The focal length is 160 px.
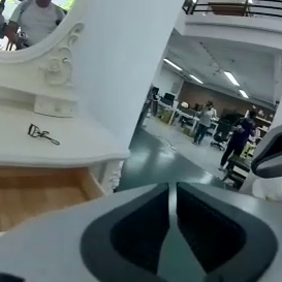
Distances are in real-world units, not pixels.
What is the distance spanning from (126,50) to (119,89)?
0.809 ft

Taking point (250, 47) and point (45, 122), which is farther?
point (250, 47)

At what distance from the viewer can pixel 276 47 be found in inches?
62.21

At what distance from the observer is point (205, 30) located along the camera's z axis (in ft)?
7.74

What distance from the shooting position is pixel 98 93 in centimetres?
86.7

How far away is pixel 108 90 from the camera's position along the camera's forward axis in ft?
2.95

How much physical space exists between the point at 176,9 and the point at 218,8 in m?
2.72

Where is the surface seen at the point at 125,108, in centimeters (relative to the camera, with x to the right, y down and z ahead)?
(-11.0, -21.8, 106.4)

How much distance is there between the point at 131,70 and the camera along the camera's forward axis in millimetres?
933

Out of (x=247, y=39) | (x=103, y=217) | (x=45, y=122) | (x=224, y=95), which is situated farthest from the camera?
(x=224, y=95)

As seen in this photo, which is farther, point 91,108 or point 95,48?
point 91,108

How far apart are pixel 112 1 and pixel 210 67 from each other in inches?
179.15

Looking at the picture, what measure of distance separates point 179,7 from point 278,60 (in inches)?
112.59

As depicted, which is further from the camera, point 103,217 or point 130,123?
point 130,123

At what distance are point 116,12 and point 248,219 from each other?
94.5 cm

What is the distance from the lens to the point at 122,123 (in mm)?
1110

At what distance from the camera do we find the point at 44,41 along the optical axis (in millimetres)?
529

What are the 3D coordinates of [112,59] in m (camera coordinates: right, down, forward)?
(-0.170, -0.455, 0.806)

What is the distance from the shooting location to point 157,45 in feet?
3.12

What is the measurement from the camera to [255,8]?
1786mm

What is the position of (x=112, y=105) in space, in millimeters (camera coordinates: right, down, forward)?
(-182, -221, 982)

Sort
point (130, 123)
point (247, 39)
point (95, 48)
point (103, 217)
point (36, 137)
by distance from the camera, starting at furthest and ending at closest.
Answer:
point (247, 39) > point (130, 123) > point (95, 48) > point (36, 137) > point (103, 217)

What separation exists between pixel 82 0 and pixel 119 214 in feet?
2.75
